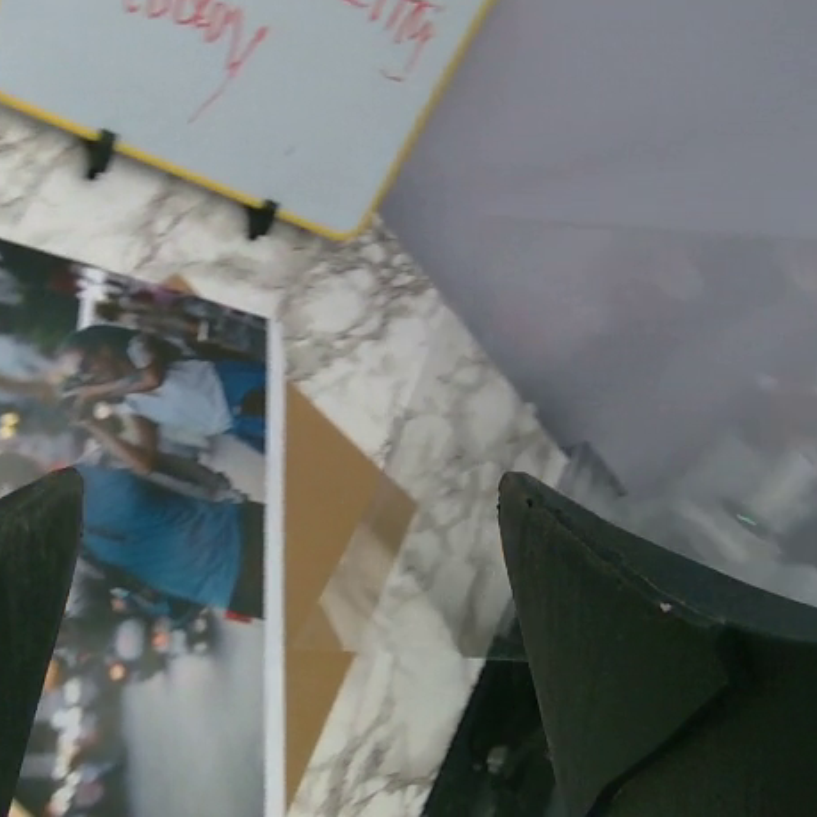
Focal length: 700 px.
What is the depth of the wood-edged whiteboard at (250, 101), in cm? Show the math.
True size ≈ 35.1 cm
Edges: (2, 101), (431, 101)
Size in the image = 431 − 2 = 429 px
Distance = focal length × true size / size in the image = 700 × 35.1 / 429 = 57.3 cm
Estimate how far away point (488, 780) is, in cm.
60.5
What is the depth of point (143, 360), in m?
0.525
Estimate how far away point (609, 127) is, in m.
0.614
